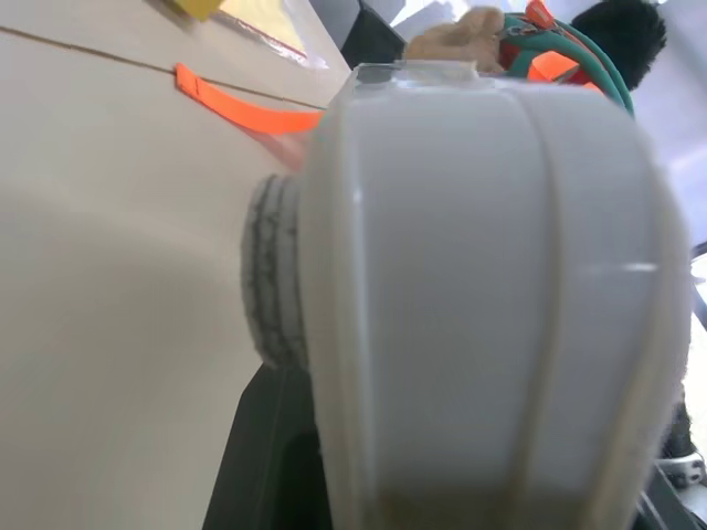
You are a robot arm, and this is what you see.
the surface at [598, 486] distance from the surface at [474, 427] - 2.0 cm.
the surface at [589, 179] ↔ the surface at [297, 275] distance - 4.4 cm.
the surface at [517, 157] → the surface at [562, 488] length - 4.9 cm.
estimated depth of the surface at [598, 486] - 6.2 cm.
